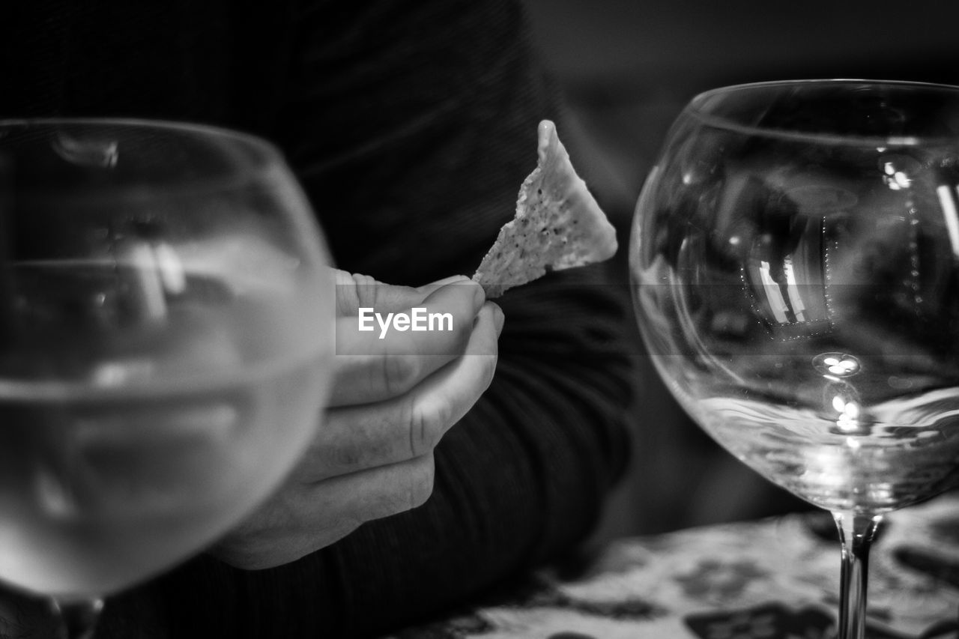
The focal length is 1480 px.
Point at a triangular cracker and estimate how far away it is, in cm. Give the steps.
Pixel: (548, 224)
Edges: (496, 297), (575, 171)
Size in pixels = √((575 - 496)² + (297 - 171)²) = 149 px
Actual size ≈ 4.7 cm
Distance = focal length × actual size / size in pixels = 1480 × 4.7 / 149 = 46.7 cm
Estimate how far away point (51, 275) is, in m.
0.366
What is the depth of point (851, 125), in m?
0.540
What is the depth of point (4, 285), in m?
0.355
